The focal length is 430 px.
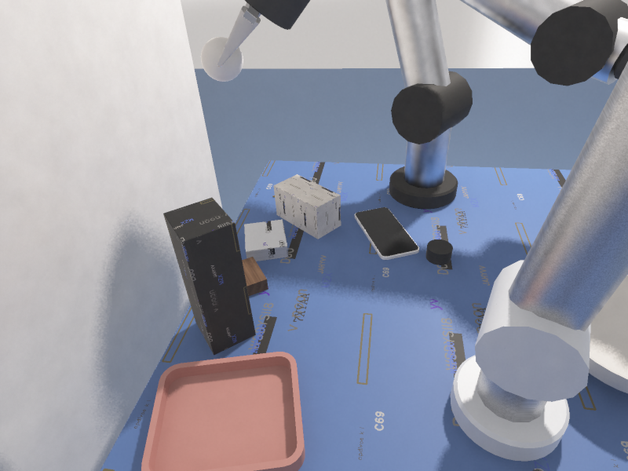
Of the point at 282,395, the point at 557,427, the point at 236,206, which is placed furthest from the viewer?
the point at 236,206

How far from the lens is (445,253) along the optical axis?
2.410ft

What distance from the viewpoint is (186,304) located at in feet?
3.426

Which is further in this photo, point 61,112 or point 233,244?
point 61,112

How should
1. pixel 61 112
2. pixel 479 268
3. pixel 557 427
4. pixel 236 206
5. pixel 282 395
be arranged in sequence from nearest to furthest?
pixel 557 427, pixel 282 395, pixel 61 112, pixel 479 268, pixel 236 206

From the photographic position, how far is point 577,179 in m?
0.326

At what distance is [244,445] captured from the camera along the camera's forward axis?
19.68 inches

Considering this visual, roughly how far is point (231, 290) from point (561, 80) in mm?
579

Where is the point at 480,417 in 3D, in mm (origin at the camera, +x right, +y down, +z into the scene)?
(186, 203, 481)

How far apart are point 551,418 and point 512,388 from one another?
9.7 centimetres

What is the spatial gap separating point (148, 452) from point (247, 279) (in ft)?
0.963

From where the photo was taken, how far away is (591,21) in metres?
0.595

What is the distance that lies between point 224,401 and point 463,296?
39.3 cm

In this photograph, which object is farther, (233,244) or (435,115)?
(435,115)

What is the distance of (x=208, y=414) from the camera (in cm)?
53.3

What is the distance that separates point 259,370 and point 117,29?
0.604m

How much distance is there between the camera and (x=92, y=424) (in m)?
0.718

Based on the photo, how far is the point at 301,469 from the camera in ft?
1.567

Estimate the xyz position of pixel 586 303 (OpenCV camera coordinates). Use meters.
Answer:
(0.228, 0.057, 0.360)

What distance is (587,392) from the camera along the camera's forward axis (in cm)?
53.8

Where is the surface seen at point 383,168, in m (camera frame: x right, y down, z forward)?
(0.168, -0.163, 1.045)

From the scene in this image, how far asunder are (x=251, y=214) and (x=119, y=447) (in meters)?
0.502

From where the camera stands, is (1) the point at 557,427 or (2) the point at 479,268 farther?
(2) the point at 479,268
